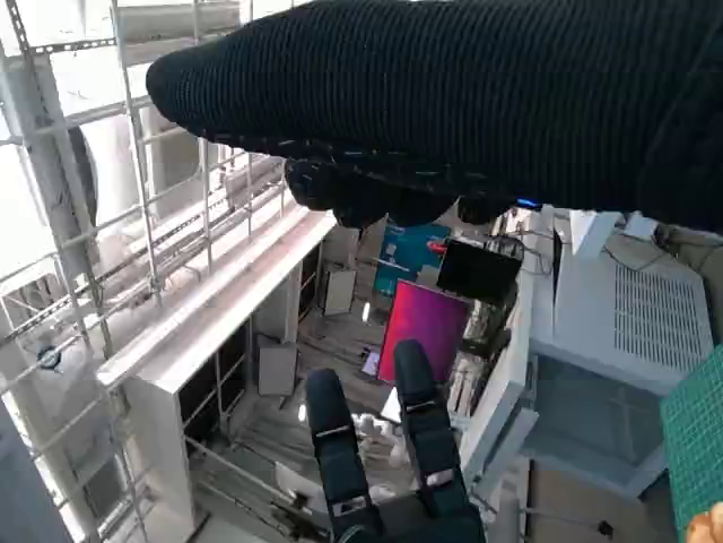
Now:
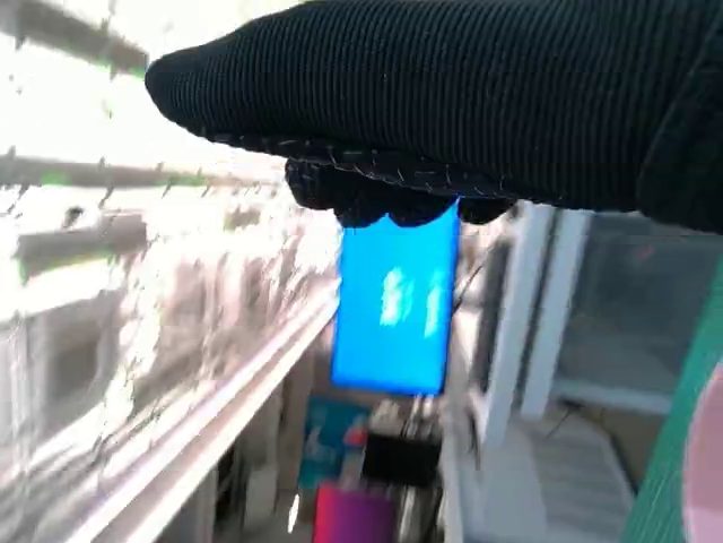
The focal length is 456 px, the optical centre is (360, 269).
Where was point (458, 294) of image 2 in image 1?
hidden
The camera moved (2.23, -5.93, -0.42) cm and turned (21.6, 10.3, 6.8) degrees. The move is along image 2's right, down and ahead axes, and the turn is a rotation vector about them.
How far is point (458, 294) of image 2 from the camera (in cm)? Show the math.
In image 1: hidden, so can't triangulate
Estimated depth ≈ 82.2 cm
